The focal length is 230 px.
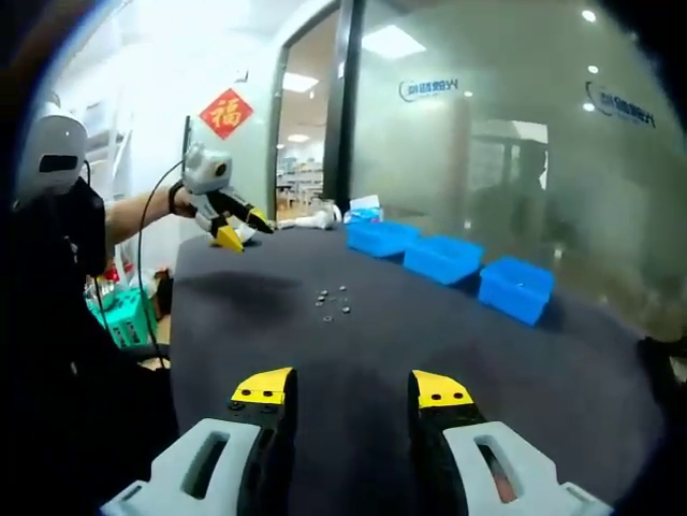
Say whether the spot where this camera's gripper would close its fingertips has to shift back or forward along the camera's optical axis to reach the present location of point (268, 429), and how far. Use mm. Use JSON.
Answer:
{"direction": "back", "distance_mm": 72}

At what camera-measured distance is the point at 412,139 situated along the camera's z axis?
2.211ft

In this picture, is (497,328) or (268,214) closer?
(497,328)

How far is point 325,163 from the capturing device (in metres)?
0.991

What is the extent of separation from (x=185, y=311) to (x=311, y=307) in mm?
186

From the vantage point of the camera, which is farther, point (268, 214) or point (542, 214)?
point (268, 214)

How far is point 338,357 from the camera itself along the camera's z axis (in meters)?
0.212

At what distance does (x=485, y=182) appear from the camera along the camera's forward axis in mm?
525

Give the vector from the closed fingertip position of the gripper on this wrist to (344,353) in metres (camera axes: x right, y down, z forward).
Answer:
(-0.021, 0.033, 0.090)

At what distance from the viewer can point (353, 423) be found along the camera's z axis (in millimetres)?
142

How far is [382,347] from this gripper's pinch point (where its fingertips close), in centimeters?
10.7

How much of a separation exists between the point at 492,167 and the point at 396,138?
14.71 inches

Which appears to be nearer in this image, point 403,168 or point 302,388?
point 302,388

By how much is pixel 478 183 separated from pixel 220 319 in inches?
26.33

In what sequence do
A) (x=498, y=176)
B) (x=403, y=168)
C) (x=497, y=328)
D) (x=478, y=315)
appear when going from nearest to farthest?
(x=497, y=328) < (x=478, y=315) < (x=498, y=176) < (x=403, y=168)

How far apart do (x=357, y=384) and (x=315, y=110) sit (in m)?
1.738

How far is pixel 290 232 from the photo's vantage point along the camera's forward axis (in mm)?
694

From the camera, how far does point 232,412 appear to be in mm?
61

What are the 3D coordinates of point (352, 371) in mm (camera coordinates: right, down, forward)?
(-1, 98, 195)

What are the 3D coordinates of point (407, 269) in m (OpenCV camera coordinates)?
(0.108, 0.007, 0.449)

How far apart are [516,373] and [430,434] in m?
0.202

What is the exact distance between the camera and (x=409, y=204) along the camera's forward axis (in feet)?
2.480

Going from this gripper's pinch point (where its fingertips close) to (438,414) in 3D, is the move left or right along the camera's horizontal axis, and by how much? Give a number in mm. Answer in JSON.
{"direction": "right", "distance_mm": 19}

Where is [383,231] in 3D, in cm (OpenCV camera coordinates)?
(8.4, -9.5, 63.0)

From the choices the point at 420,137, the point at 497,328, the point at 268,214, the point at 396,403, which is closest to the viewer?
the point at 396,403

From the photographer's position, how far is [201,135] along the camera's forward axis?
1230 mm

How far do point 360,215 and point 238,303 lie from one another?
1.931 feet
